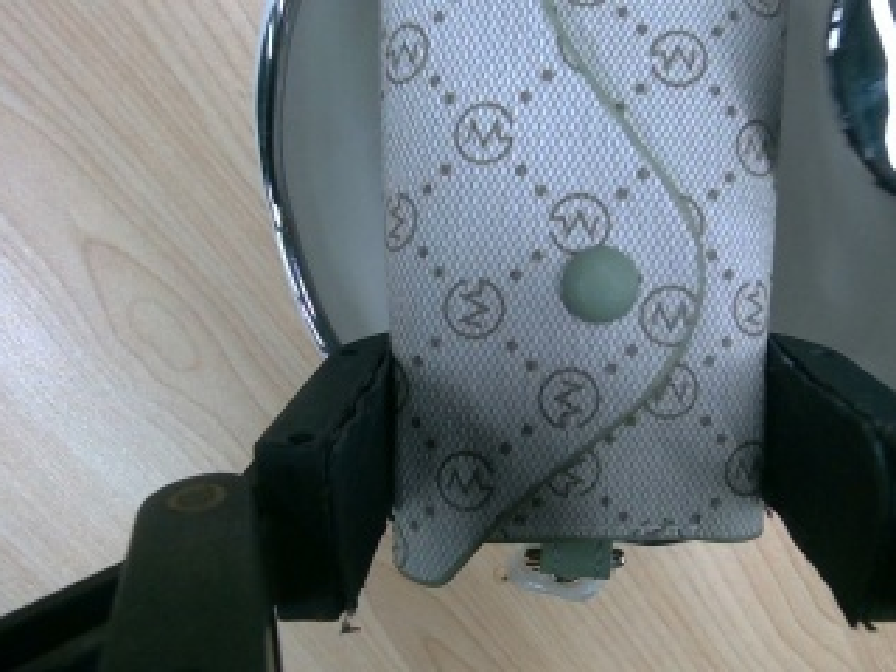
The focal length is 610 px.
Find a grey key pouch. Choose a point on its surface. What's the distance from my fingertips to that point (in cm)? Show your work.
Where the fingertips would meet: at (576, 371), depth ≈ 11.2 cm
Grey key pouch: at (581, 281), depth ≈ 7.5 cm
Ahead = object depth − fingertip depth = 7.5 − 11.2 = -3.7 cm
Right of the fingertips ≈ -0.2 cm
Down from the fingertips ≈ -1.3 cm
Straight-line distance = √(ahead² + right² + down²) = √((-3.7)² + (-0.2)² + (-1.3)²) = 3.9 cm
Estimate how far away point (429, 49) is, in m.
0.075
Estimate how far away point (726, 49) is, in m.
0.078
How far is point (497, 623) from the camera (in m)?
0.216
